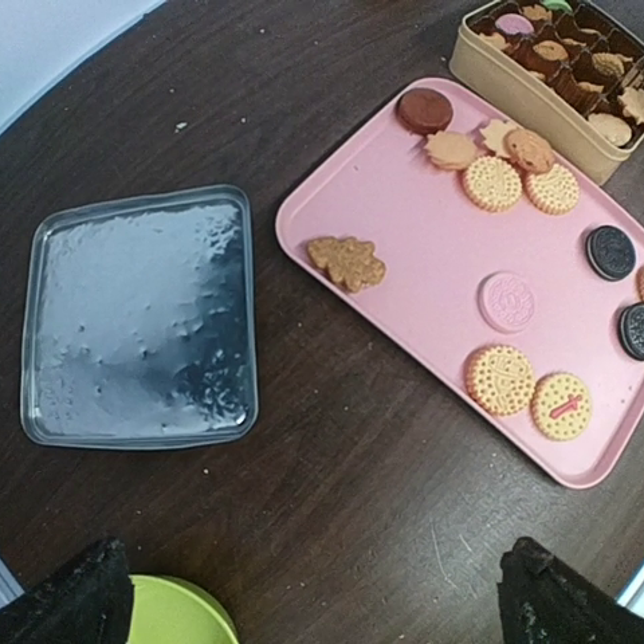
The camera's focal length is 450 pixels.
1. Please tell me how far I should go up or down in the gripper frame to center on the pink tray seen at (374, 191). I need it in cm.
5.1cm up.
2. With depth held fixed, what translation aligns the gripper with the dark red cookie seen at (425, 110), in cm?
8.8cm to the right, 11.8cm up.
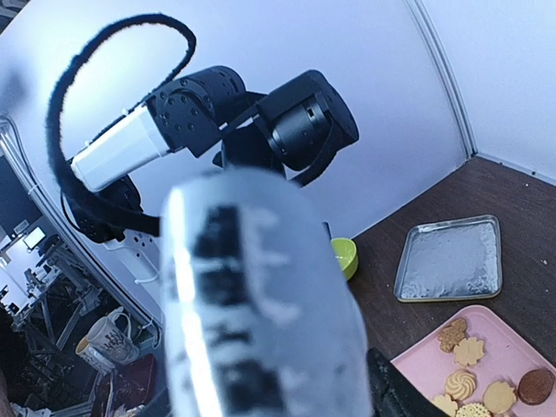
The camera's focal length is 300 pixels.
3. Please tell me how far I should go up or down in the gripper frame to center on the pink tray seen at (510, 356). I need it in cm.
19.3cm down.
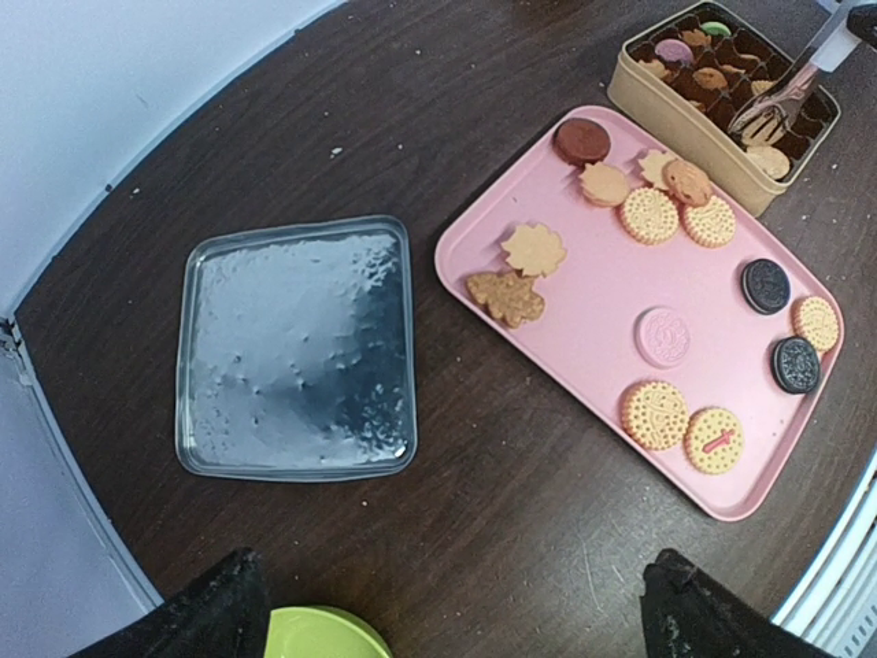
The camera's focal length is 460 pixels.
4. Please tell me how far I should go up or down in the gripper frame to center on the dark red cookie seen at (583, 143). I need it in cm.
9.4cm up.
